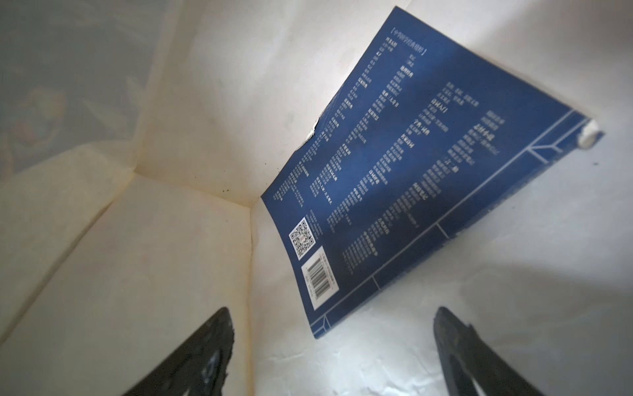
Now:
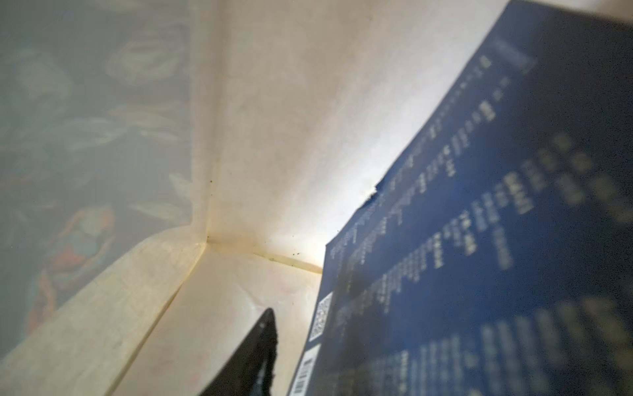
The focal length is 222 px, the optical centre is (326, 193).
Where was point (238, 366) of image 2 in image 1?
on the gripper
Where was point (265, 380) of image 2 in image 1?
on the gripper
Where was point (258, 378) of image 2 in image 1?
on the gripper
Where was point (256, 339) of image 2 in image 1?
on the gripper
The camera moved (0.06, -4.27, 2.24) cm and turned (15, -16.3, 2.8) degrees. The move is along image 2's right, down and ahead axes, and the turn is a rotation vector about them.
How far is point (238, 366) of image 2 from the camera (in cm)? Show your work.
Same point in image 1: it moves with the camera, so can't triangulate
Depth by eye ~ 6.7 cm
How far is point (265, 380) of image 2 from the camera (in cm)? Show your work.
Same point in image 1: it moves with the camera, so can't triangulate
Depth by eye ~ 8.0 cm
